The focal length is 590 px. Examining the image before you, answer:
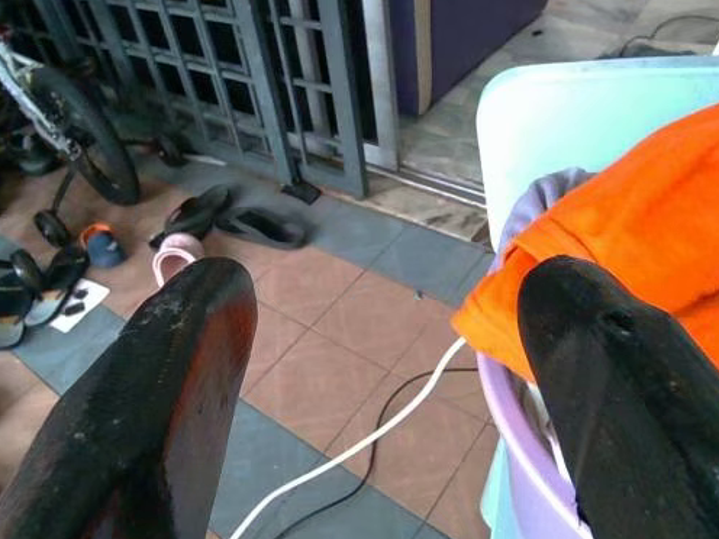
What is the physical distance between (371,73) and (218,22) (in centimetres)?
34.5

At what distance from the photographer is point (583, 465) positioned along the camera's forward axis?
8.6 centimetres

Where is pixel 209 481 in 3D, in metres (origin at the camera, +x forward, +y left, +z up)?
(0.079, 0.020, -0.029)

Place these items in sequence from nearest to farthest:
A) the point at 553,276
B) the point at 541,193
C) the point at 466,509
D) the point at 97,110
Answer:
the point at 553,276 → the point at 541,193 → the point at 466,509 → the point at 97,110

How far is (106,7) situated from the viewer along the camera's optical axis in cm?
142.1

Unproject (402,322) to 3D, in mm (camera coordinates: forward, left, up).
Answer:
(1076, -77, -97)

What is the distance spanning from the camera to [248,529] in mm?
869

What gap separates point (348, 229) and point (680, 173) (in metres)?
1.037

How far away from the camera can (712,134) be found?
244mm

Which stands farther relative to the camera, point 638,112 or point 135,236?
point 135,236

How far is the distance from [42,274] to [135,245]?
20.3 centimetres

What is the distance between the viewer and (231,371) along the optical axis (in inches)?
3.63

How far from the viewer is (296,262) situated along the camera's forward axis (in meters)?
1.222

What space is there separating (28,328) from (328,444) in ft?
2.314

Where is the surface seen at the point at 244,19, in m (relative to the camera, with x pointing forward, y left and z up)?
(1.150, 0.232, 0.502)

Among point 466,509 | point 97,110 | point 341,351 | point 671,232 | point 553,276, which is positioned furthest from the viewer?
point 97,110

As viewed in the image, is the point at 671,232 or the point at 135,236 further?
the point at 135,236

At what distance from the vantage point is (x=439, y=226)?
123.0 centimetres

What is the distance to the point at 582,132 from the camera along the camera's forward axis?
17.30 inches

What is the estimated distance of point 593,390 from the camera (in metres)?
0.080

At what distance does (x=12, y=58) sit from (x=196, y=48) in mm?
445

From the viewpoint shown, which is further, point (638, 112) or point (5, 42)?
point (5, 42)

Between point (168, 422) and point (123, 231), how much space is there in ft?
4.686
